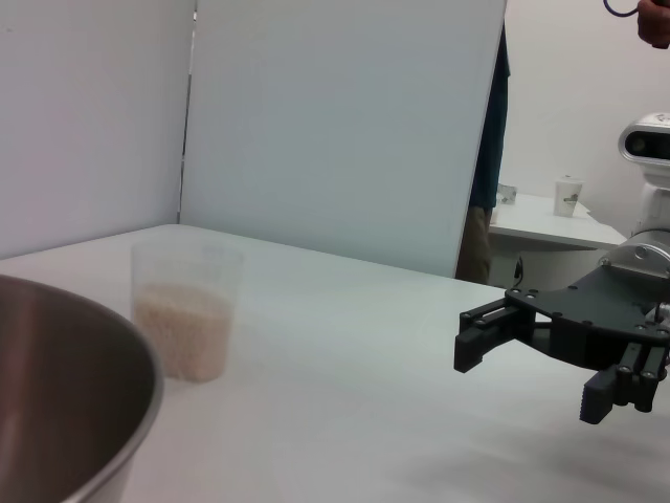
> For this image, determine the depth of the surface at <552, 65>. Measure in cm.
235.0cm.
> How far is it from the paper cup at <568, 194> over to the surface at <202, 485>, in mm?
1926mm.
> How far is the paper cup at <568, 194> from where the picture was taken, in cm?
201.7cm.
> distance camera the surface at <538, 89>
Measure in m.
2.378m.
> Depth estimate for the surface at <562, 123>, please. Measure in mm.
2377mm.
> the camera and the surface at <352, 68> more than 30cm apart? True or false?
True.
